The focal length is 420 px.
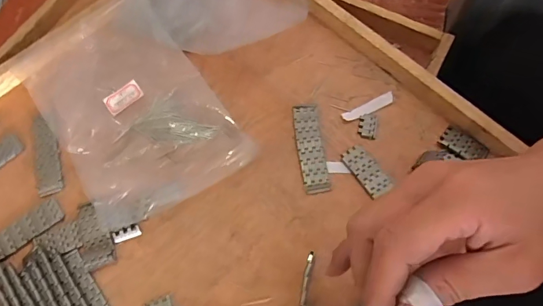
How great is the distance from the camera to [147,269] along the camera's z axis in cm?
32.5

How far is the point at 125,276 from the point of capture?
32.4 centimetres

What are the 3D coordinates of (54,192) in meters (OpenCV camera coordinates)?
(-0.186, 0.034, 0.353)

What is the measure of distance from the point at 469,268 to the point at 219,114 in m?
0.246

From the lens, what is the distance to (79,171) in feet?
1.129

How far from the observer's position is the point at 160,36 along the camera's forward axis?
0.390 m

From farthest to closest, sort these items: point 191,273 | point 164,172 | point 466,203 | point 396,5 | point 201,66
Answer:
point 396,5 > point 201,66 > point 164,172 > point 191,273 > point 466,203

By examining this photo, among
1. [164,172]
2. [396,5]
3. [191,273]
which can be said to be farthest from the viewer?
[396,5]

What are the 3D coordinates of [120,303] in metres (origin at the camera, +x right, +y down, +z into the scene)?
(-0.115, 0.113, 0.316)

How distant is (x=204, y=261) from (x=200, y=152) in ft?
0.305

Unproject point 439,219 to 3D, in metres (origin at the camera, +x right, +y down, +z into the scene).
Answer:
(0.068, 0.027, 0.174)

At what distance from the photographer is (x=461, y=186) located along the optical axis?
178mm

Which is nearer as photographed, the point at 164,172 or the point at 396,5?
the point at 164,172

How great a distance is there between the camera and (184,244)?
0.331m

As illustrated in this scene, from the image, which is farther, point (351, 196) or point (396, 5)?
point (396, 5)

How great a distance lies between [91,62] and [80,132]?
0.071 meters

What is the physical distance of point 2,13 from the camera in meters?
0.480

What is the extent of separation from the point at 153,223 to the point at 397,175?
205mm

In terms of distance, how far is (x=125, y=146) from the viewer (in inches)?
14.25

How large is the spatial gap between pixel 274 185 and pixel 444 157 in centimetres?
14.2

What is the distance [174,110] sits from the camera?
378 mm

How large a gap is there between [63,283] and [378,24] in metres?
0.377

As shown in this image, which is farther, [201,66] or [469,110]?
[201,66]
